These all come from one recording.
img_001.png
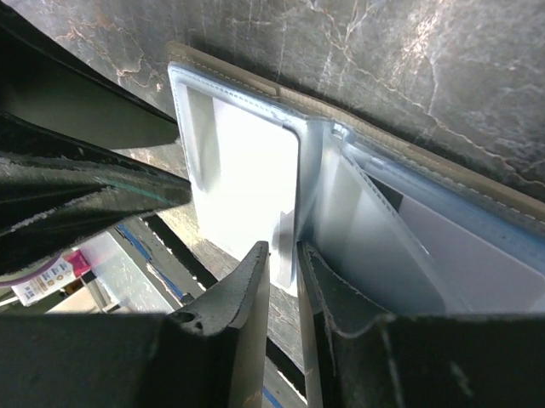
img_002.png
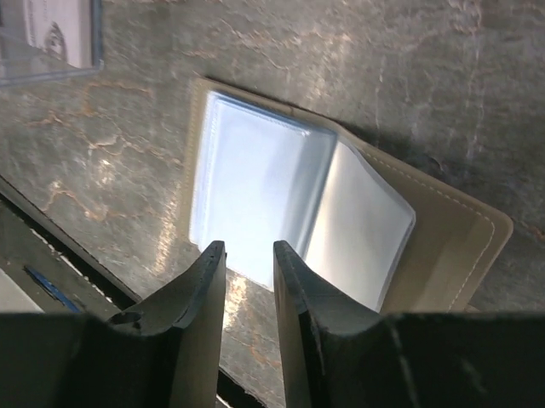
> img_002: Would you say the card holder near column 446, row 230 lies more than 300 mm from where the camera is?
no
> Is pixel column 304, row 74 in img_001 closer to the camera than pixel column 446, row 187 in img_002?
yes
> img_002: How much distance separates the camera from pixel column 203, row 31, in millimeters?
around 182 mm
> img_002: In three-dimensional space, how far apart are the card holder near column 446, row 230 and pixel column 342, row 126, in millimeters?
around 61 mm
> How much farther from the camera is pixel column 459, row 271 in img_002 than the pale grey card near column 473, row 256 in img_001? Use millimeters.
67 mm
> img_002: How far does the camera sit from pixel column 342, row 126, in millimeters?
around 162 mm
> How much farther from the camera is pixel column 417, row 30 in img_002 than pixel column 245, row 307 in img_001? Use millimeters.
57 mm
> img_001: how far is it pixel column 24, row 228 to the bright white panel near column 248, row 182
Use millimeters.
around 83 mm
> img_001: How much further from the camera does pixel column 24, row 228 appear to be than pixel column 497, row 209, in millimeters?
around 53 mm
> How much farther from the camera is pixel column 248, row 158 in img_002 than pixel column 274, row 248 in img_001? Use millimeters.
31 mm
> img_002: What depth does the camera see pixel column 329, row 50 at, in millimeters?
around 155 mm
